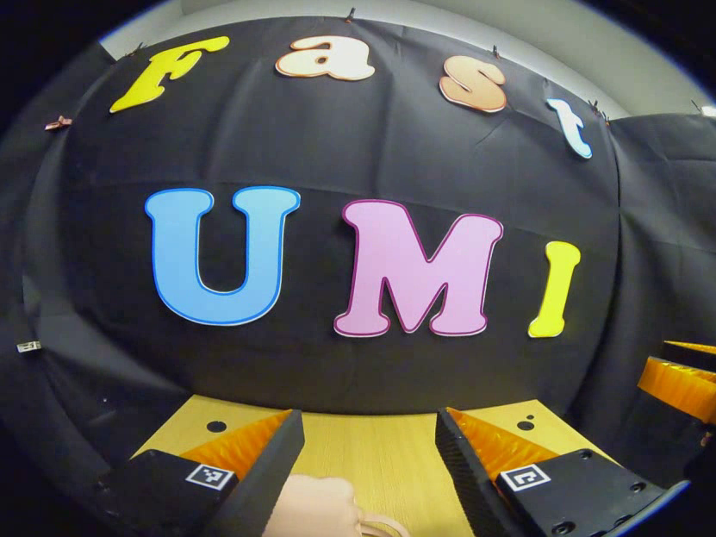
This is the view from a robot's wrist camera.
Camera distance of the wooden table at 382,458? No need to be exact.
About 0.41 meters.
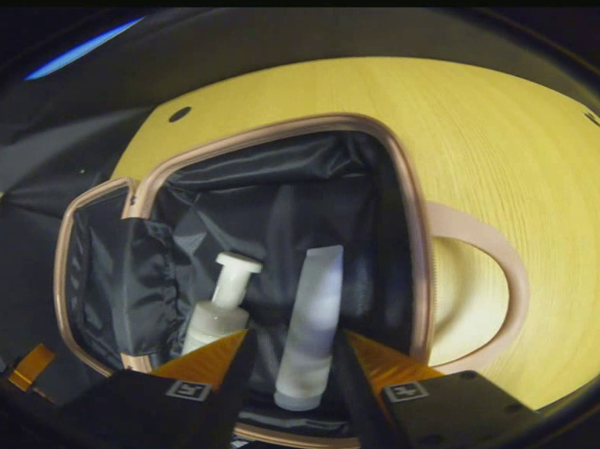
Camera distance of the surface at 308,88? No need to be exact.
About 0.23 meters.
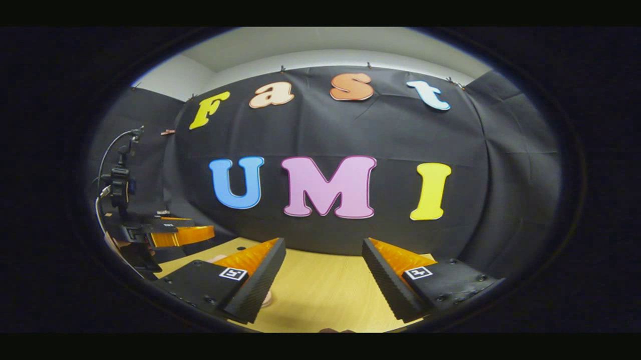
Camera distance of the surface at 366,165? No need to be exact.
About 0.57 meters.
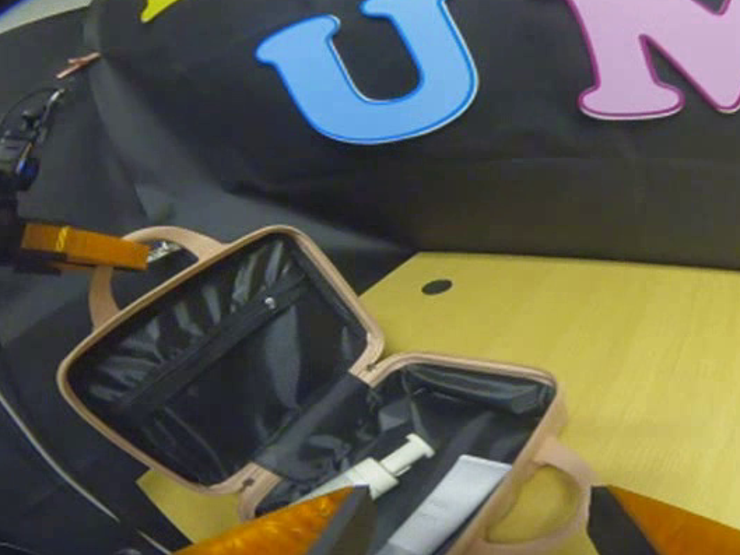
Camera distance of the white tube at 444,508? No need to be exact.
About 0.32 meters.
